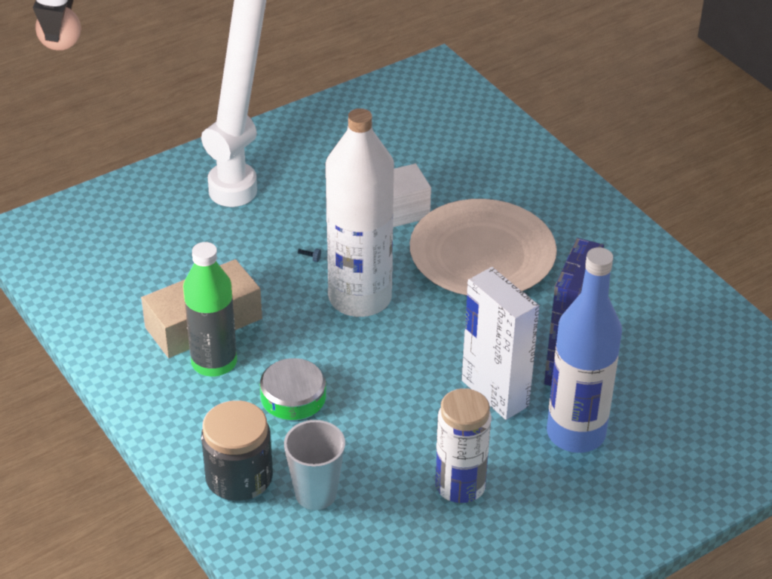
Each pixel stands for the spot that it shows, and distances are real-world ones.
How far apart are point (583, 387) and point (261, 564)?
442 millimetres

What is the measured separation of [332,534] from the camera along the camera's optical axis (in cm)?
198.2

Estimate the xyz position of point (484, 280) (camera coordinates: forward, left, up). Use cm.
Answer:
(204.2, -12.2, 1.2)

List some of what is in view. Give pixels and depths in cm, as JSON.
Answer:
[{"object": "jar", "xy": [237, 451], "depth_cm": 195.2}, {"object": "can", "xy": [292, 389], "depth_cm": 210.6}]

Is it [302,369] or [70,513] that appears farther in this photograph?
[70,513]

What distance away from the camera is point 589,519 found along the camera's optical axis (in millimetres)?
2003

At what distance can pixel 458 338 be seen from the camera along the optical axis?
2226 millimetres

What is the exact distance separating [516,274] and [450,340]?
0.516 feet

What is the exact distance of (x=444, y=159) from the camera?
98.57 inches

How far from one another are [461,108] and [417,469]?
2.452ft

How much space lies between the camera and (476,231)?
2.379 m

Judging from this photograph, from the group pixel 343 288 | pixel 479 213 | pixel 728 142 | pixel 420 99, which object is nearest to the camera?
pixel 343 288

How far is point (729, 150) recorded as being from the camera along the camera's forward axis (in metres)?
3.571

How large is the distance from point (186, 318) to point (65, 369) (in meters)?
0.189

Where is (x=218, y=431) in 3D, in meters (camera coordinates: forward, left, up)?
(1.965, 0.200, -0.170)

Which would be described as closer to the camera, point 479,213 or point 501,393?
point 501,393

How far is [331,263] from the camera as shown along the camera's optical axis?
2.217 m

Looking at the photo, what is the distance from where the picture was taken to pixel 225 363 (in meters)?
2.161
